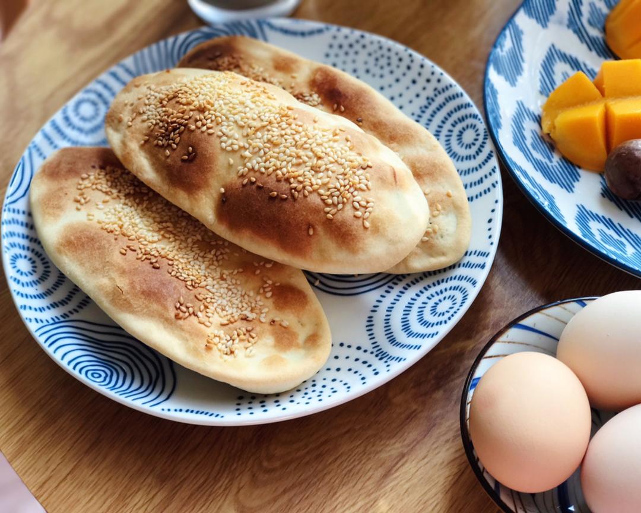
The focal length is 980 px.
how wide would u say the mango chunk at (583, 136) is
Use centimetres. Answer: My estimate is 2.5 centimetres.
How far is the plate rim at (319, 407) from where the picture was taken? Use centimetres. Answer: About 40.1 centimetres from the camera.
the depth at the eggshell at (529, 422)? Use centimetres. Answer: Looks like 36.3 centimetres.
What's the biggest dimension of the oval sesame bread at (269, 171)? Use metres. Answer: It comes to about 0.149 metres.
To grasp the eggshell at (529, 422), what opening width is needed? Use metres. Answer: roughly 0.045 metres
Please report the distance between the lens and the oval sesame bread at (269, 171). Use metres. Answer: Close to 0.433 metres.
